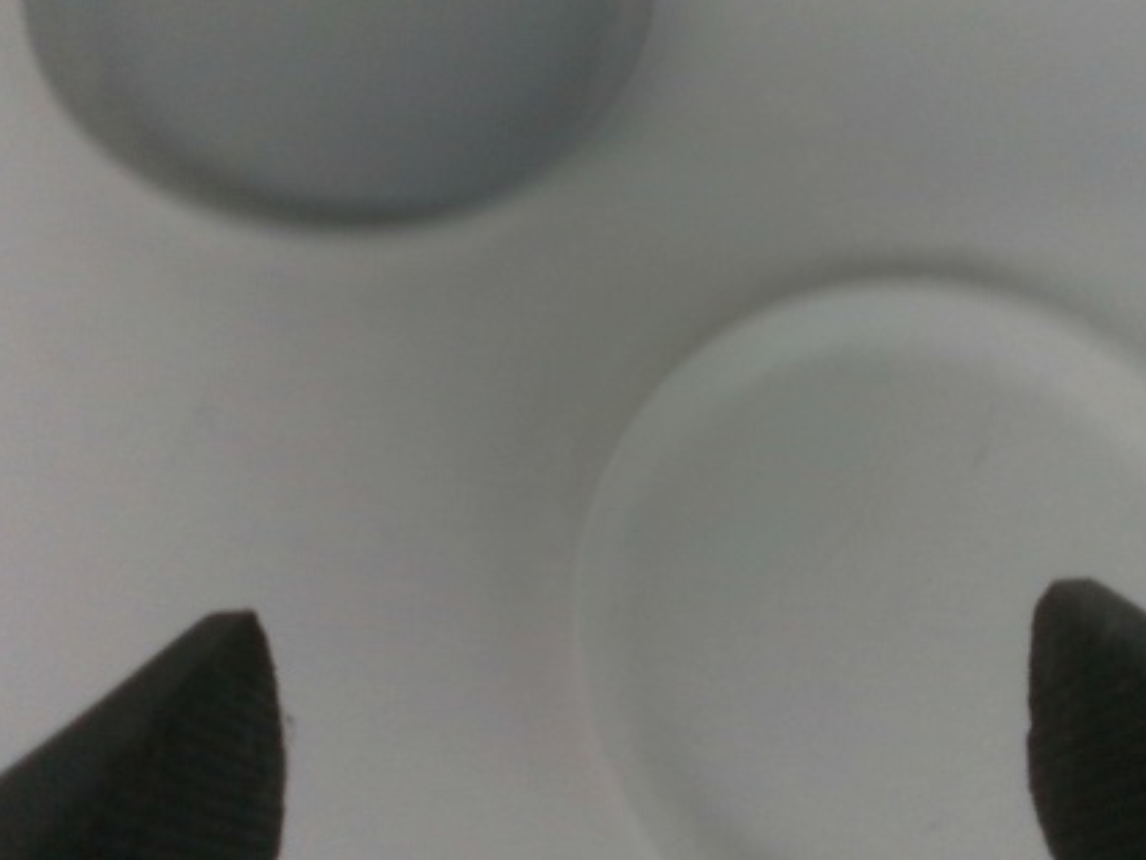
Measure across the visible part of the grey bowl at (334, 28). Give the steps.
Actual size ≈ 18.1 cm
Opposite edges: (36, 51), (637, 51)
Size in the image = 637 − 36 = 601 px
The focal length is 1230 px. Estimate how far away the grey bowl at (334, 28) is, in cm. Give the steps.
Distance = focal length × actual size ÷ size in the image = 1230 × 18.1 ÷ 601 = 37.0 cm
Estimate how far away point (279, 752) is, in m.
0.118
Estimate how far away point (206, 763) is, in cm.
10.0
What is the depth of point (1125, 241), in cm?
38.5
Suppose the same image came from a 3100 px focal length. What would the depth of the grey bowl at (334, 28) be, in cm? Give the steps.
Distance = focal length × actual size ÷ size in the image = 3100 × 18.1 ÷ 601 = 93.4 cm
